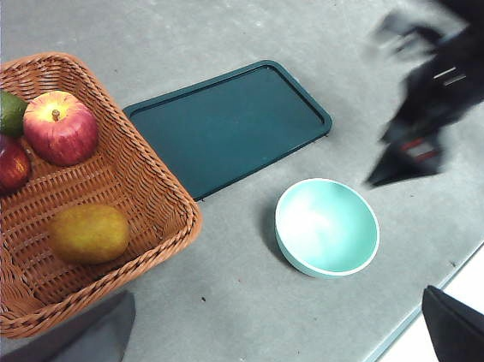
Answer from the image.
The span of the apple seen at (x=60, y=126) from edge to edge is 2.7 inches.
